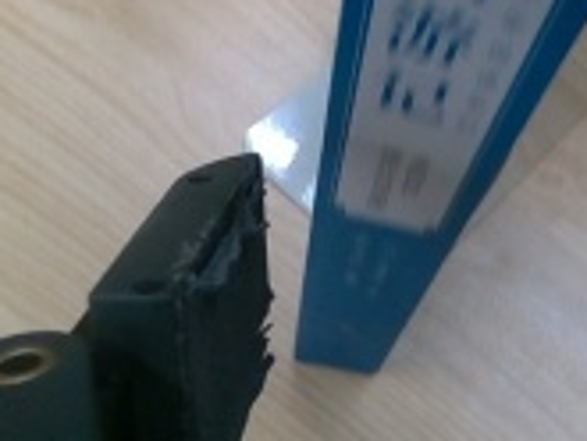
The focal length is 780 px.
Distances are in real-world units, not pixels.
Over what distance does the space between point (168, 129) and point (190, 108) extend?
12 millimetres

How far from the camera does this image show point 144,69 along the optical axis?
0.978 feet

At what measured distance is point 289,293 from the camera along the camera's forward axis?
26.4cm

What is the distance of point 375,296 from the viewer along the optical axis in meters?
0.192

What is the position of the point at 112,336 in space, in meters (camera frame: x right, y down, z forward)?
(-0.016, 0.010, 0.072)

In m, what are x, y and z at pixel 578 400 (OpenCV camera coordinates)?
(0.094, 0.059, 0.250)

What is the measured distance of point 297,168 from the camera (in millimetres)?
281

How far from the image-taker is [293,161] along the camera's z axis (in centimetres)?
28.2

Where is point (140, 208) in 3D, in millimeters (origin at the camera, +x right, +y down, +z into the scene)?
(-51, -5, 276)

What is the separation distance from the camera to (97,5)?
30.9cm

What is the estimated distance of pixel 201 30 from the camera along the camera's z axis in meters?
0.306

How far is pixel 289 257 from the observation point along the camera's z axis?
26.9cm

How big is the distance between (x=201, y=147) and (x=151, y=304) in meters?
0.219

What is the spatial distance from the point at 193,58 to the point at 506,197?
130 millimetres

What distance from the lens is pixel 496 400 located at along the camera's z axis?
0.251 m

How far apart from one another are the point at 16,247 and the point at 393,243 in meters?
0.155

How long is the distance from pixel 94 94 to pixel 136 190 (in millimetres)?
43
